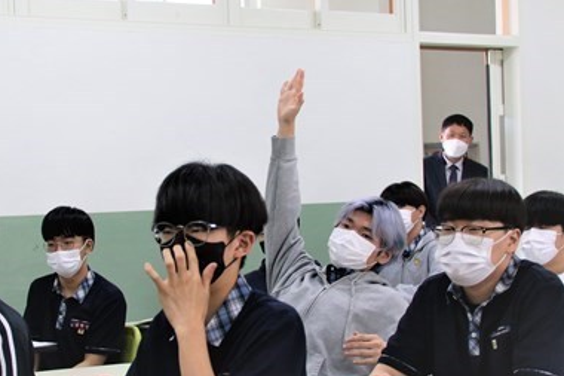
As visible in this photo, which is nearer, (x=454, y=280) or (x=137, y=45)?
(x=454, y=280)

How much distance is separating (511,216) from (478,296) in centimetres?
23

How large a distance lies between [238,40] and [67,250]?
85.0 inches

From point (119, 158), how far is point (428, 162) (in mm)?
2205

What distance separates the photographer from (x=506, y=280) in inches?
115

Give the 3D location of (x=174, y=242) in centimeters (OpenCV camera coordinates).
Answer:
(-21, 11, 225)

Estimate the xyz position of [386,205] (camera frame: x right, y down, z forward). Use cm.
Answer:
(33, 6, 368)

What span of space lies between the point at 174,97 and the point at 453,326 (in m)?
3.83

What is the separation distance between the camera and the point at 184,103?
6.55 m

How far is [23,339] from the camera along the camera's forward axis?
288 cm

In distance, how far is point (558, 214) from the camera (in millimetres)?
4412

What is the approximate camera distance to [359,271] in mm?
3637

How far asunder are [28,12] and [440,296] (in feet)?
12.1

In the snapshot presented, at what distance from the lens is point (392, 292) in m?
3.53

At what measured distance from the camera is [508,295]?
288cm

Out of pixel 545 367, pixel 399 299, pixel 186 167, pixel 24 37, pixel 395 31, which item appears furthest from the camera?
pixel 395 31

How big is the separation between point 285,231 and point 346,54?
3.55m

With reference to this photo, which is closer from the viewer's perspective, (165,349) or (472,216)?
(165,349)

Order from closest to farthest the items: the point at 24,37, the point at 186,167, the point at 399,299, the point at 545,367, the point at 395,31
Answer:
the point at 186,167 < the point at 545,367 < the point at 399,299 < the point at 24,37 < the point at 395,31

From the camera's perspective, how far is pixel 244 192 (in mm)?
2300

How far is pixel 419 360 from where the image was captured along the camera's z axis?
3.01m

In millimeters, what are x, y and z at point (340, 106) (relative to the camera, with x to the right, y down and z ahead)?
(356, -497, 7129)

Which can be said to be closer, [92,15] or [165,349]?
[165,349]
